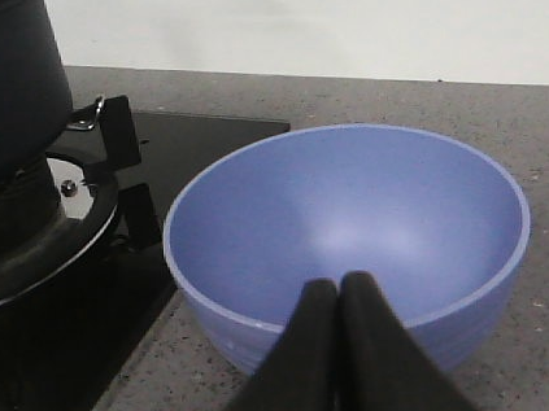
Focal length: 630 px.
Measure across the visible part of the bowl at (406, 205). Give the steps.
Actual span ≈ 13.5 cm
Opposite edges: (164, 251), (526, 244)
Apparent span = √((526 - 164)² + (251 - 244)²) = 362 px
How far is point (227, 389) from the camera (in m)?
0.276
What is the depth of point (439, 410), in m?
0.072
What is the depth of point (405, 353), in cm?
8.5
